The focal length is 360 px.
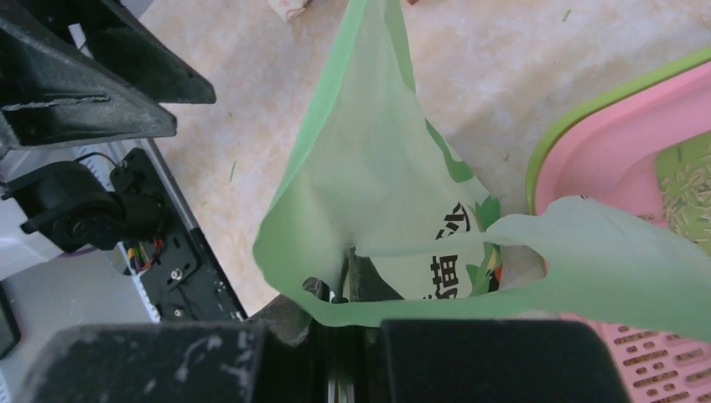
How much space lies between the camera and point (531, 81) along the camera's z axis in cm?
33.2

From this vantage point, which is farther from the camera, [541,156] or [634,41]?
[634,41]

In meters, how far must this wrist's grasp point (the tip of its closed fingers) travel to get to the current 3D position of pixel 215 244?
0.354

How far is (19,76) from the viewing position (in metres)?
0.182

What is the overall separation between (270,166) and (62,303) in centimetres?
41.7

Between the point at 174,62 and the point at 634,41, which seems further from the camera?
the point at 634,41

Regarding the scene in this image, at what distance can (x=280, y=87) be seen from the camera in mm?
429

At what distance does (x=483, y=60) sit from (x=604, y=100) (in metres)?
0.135

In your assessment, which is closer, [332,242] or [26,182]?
[332,242]

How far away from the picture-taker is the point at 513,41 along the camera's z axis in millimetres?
339

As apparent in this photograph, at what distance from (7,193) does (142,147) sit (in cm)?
17.7

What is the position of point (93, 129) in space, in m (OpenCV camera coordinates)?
(-0.146, -0.041, 0.199)

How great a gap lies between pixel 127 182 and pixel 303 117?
275mm

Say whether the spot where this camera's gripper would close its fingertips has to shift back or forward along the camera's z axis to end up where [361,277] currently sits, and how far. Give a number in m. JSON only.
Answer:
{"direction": "back", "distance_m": 0.043}

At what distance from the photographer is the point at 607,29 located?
1.022 ft

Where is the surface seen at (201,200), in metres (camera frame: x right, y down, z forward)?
(-0.200, -0.005, 0.468)

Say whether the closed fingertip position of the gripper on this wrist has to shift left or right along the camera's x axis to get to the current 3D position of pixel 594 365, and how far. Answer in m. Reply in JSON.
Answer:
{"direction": "right", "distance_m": 0.026}

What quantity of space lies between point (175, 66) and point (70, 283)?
492mm

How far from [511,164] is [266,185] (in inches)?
10.63

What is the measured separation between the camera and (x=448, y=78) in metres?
0.360

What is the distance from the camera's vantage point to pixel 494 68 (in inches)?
13.54

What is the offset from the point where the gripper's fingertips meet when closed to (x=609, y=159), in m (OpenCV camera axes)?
(0.157, -0.047, 0.068)

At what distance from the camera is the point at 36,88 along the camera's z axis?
0.608 feet

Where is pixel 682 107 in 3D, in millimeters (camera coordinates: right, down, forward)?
(184, -54, 202)

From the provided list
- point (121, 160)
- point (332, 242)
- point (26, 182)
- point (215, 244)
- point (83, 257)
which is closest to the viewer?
point (332, 242)

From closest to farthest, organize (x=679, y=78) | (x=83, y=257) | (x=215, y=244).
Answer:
(x=679, y=78), (x=215, y=244), (x=83, y=257)

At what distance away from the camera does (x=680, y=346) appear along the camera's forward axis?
0.215 m
